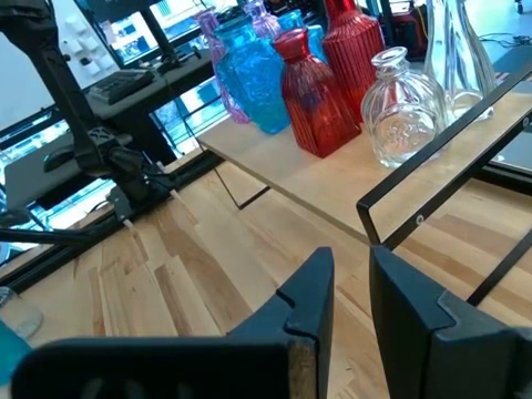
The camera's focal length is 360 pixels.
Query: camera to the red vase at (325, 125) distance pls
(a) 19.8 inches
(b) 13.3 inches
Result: (b)
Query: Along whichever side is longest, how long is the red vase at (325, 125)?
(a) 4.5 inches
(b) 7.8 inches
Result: (a)
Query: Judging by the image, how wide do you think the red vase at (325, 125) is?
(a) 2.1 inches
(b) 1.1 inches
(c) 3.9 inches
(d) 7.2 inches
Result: (a)
